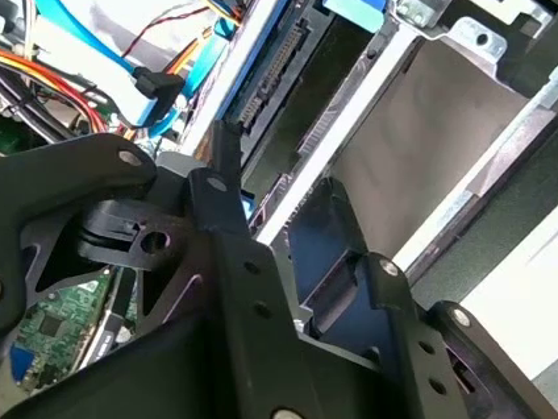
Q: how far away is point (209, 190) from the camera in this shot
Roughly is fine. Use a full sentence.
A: The depth of point (209, 190) is 11 cm.
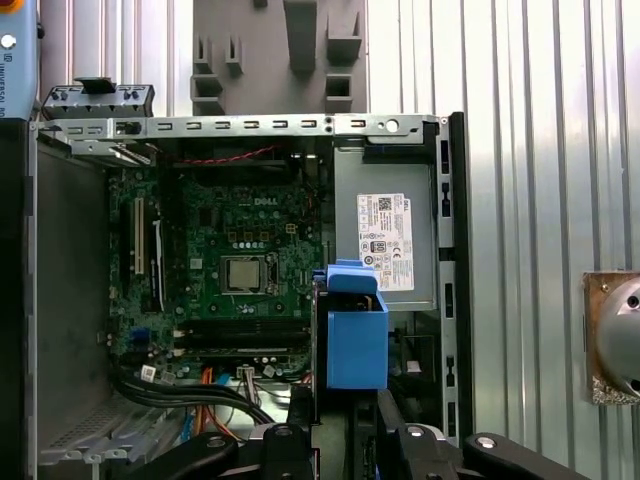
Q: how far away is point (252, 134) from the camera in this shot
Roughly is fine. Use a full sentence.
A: The depth of point (252, 134) is 30 cm.
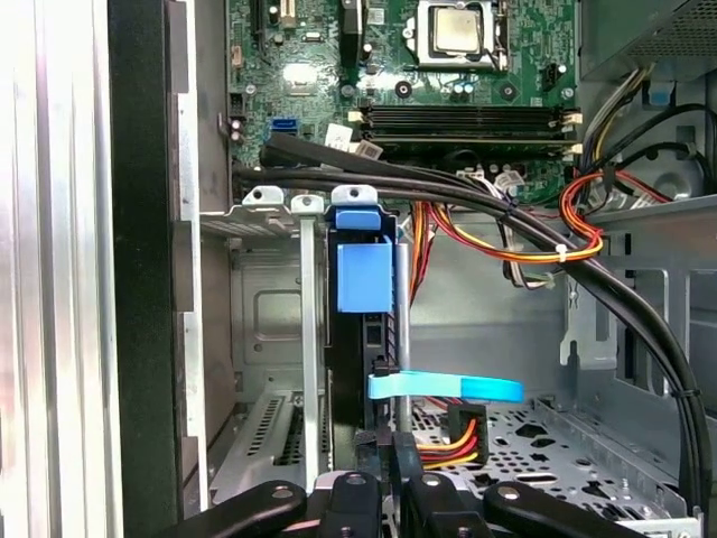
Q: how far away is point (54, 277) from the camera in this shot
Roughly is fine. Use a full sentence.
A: The depth of point (54, 277) is 14 cm.
